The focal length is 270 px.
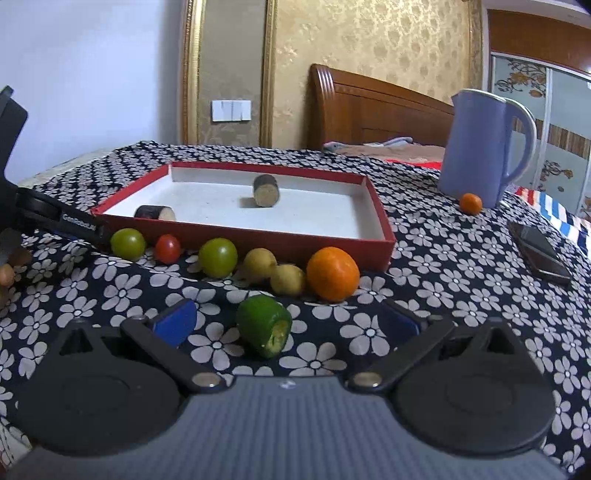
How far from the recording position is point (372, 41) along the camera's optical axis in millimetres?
1315

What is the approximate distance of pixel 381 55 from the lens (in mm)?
1391

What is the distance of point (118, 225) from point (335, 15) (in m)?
1.539

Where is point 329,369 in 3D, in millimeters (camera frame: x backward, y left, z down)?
(-147, -26, 80)

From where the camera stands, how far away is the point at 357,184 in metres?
0.395

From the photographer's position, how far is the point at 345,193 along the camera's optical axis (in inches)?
15.84

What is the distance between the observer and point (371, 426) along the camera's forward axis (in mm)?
41

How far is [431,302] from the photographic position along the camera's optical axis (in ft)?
0.657

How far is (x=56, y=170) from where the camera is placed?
586 millimetres

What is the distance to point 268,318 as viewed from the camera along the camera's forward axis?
0.144 m

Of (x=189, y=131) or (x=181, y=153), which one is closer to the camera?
(x=181, y=153)

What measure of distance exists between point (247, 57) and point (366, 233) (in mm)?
1060

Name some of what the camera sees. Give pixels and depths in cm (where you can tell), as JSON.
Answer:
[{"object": "small orange", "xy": [470, 203], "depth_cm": 39.4}, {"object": "blue kettle", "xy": [480, 148], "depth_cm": 41.8}, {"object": "red tray", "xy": [258, 240], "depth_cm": 23.9}, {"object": "black phone", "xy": [539, 251]}, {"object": "cut green fruit", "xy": [264, 325], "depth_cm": 14.3}]

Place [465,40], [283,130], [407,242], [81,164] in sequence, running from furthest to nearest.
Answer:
[465,40] → [283,130] → [81,164] → [407,242]

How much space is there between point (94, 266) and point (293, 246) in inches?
7.08

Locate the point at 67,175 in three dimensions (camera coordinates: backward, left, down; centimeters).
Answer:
(-50.8, 53.7, -14.3)

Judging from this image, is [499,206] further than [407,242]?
Yes

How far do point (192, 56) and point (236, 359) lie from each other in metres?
1.108
